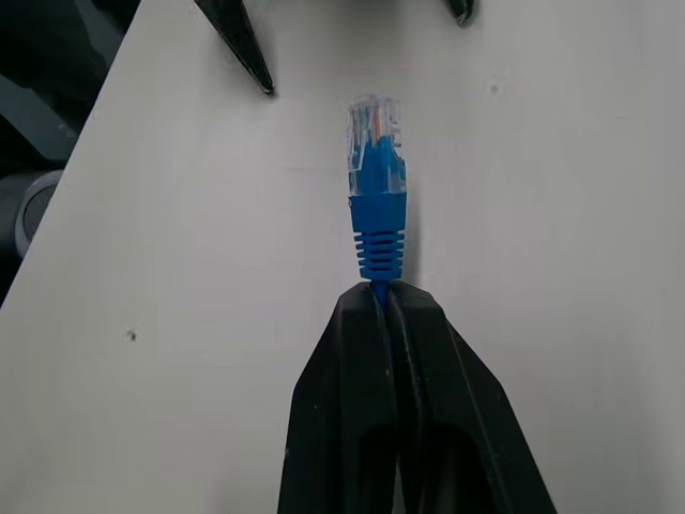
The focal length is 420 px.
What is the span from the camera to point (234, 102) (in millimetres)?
157

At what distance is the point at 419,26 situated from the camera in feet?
0.524

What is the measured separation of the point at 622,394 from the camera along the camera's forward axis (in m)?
0.106

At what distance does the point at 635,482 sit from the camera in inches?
3.88

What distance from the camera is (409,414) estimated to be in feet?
0.208

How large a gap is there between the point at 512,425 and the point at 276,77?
0.144 meters

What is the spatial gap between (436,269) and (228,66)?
114 mm

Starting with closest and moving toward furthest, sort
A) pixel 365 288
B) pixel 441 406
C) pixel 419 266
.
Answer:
pixel 441 406 < pixel 365 288 < pixel 419 266

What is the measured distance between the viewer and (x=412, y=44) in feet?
0.515

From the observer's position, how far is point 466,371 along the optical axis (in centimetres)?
6.7

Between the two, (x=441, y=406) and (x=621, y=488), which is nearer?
(x=441, y=406)

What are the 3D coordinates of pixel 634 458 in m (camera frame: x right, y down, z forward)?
(0.072, 0.049, 0.100)

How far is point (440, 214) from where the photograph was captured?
0.127m

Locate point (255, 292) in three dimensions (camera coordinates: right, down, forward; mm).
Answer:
(-25, 10, 126)

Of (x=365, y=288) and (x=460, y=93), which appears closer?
(x=365, y=288)

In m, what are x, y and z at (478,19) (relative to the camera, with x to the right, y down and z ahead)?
(0.054, -0.091, 0.157)

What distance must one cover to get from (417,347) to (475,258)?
0.061 m

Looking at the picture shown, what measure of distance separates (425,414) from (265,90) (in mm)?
132

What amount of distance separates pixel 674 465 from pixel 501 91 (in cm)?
11.9

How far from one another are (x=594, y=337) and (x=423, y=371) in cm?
7.3

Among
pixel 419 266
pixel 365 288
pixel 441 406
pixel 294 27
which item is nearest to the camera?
pixel 441 406

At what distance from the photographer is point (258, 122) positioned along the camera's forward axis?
0.152 m

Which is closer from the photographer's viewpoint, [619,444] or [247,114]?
[619,444]
